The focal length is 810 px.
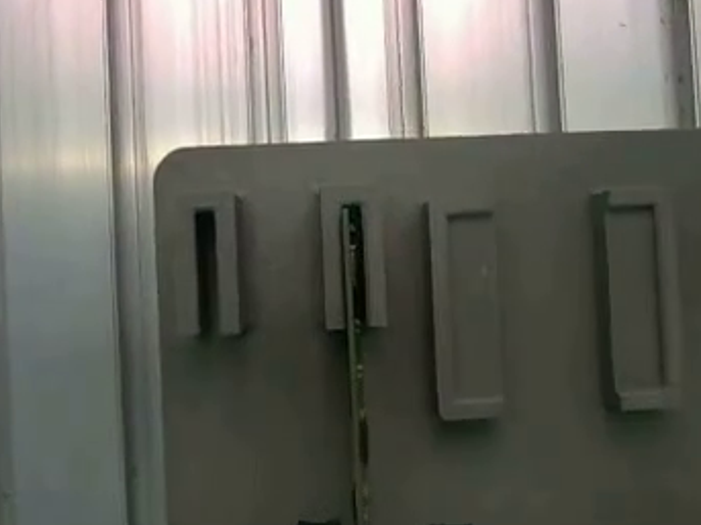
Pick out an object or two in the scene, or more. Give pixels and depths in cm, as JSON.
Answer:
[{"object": "slotted block", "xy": [379, 272], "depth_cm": 20.2}]

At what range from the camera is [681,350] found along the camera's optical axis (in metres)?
0.22

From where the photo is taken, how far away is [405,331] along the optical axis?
22.0 centimetres

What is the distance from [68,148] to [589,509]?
0.574 ft

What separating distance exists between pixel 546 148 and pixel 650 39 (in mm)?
47

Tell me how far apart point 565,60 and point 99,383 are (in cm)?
16.0

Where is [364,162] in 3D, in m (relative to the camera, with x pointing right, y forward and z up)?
(0.004, 0.221, 0.027)

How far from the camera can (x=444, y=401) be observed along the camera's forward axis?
0.21 m

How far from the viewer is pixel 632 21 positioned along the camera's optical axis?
0.23 metres

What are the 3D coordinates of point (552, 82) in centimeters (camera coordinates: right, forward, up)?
(5.8, 23.2, 5.2)

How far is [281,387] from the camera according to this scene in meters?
0.22

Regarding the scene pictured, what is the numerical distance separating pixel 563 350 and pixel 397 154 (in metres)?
0.07

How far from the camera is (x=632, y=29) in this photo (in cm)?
23.3

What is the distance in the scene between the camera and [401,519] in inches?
8.65

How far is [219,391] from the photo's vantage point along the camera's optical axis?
218 millimetres
